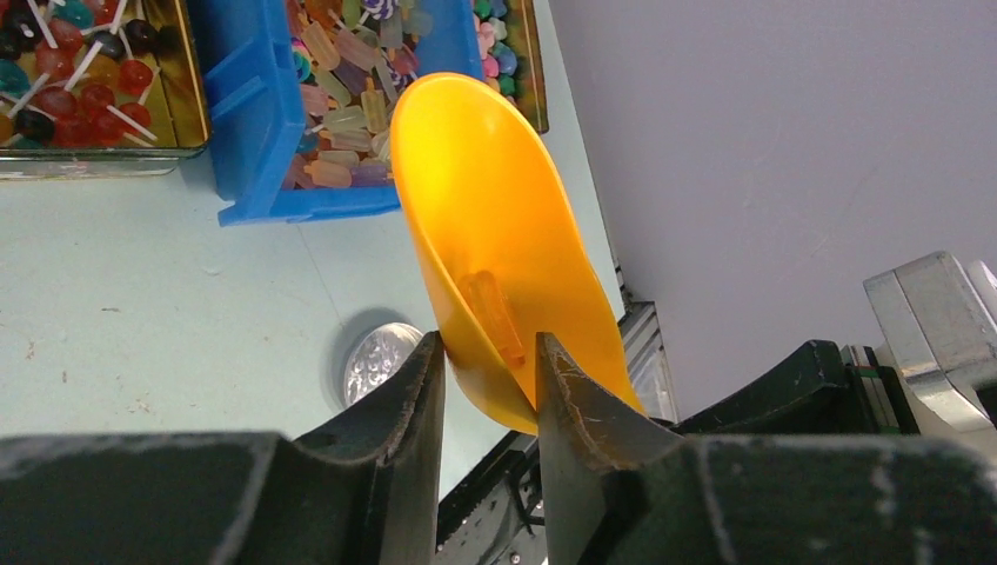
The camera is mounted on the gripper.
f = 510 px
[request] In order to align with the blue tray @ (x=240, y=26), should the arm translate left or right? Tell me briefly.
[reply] That's left.
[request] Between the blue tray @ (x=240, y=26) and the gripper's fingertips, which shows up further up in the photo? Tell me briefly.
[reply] The blue tray @ (x=240, y=26) is further up in the photo.
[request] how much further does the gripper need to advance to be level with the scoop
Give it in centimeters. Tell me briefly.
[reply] 2.7 centimetres from the fingertips.
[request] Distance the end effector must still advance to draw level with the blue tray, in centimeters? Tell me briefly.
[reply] About 17.2 centimetres along the axis.
